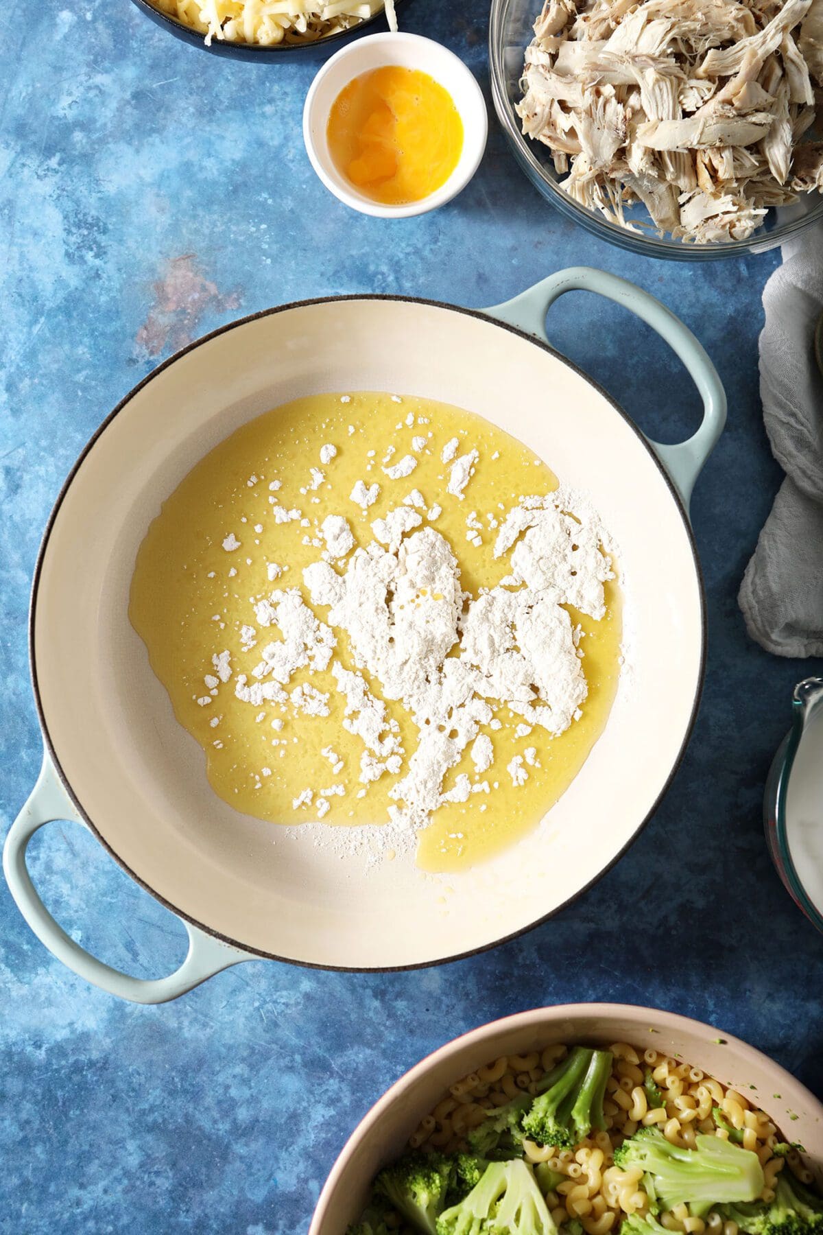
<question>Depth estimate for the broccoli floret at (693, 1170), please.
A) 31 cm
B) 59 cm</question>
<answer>B</answer>
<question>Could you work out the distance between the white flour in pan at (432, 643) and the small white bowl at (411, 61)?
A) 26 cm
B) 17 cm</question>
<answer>A</answer>
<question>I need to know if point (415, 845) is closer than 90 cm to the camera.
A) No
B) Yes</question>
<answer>B</answer>
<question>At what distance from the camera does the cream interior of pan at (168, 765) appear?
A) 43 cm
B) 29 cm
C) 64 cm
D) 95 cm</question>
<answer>C</answer>
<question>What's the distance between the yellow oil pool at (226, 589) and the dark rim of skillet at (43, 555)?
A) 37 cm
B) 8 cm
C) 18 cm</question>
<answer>B</answer>
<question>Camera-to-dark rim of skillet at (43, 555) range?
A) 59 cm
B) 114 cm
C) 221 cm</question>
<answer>A</answer>
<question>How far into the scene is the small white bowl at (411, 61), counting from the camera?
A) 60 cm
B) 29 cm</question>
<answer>A</answer>
